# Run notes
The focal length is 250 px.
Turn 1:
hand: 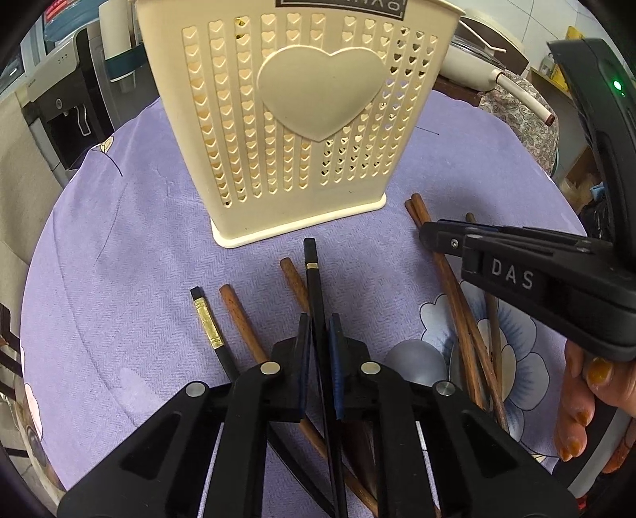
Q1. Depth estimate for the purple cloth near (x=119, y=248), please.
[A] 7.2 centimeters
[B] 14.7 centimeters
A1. B

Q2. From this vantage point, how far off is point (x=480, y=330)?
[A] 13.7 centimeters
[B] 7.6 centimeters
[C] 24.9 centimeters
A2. A

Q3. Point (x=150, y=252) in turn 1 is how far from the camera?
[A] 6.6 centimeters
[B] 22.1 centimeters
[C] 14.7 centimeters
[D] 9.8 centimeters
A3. C

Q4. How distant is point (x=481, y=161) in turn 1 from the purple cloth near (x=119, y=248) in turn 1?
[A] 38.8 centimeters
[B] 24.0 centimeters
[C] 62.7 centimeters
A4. A

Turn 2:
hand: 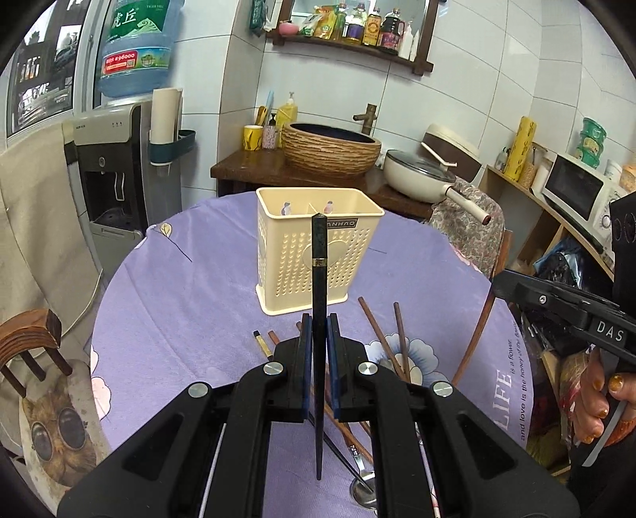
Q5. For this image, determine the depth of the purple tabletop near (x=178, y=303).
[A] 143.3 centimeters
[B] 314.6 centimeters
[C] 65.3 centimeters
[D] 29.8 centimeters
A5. D

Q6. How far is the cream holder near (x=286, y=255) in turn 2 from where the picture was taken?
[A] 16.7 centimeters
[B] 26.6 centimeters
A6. B

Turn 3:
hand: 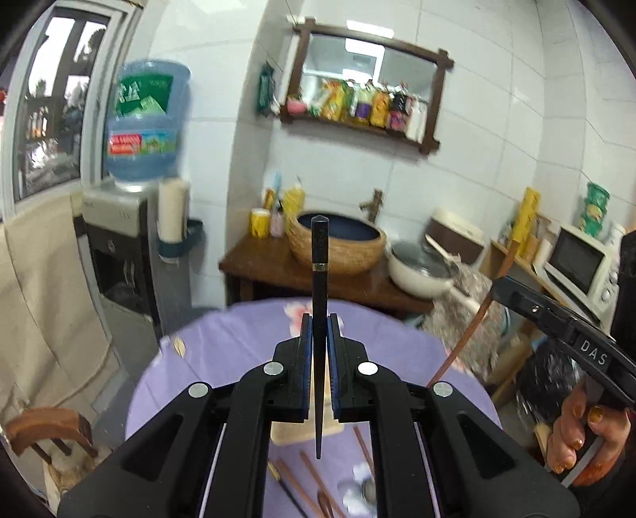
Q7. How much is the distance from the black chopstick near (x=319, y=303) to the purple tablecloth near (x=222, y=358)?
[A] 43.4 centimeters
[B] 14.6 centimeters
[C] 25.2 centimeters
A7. A

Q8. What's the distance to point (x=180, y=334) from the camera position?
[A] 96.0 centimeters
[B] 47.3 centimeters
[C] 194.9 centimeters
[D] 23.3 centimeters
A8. B

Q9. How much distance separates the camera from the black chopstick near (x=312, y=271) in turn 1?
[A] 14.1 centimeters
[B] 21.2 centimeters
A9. A

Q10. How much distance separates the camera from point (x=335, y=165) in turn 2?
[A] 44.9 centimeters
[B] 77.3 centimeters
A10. B

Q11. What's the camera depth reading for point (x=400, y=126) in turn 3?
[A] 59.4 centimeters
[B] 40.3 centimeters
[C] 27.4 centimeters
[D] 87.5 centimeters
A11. D

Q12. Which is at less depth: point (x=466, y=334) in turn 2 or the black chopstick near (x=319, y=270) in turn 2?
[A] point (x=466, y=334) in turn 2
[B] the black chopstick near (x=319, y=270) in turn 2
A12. B

